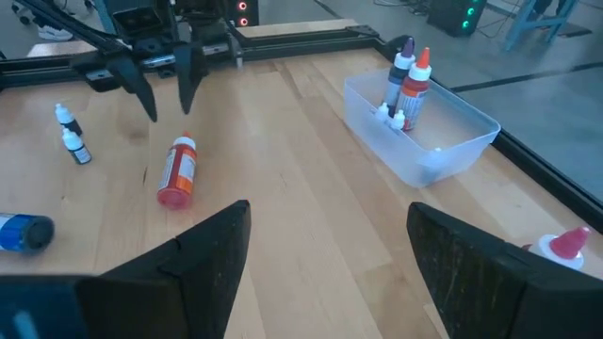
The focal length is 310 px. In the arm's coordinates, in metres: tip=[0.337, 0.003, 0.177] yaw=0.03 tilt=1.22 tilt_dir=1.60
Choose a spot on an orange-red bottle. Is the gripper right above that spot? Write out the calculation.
Orange-red bottle: pixel (174, 193)
Going straight down, the gripper lands: below the image
Gap right in the image ≈ -0.146 m
Gap up in the image ≈ 0.161 m
Image right, in the arm's axes = (cos(yaw), sin(yaw)) = (cos(0.03), sin(0.03)) = (1.000, 0.030)
Image up, in the arm's axes = (-sin(yaw), cos(yaw)) = (-0.030, 1.000)
Move = gap right · image right + gap up · image up = -0.146 · (1.000, 0.030) + 0.161 · (-0.030, 1.000) = (-0.151, 0.157) m
Goal = tip + move = (0.337, 0.003) + (-0.151, 0.157) = (0.186, 0.160) m
Distance to move = √((-0.151)² + 0.157²) = 0.218 m
Lined up (within 0.02 m)? 0.218 ≥ 0.02, so no
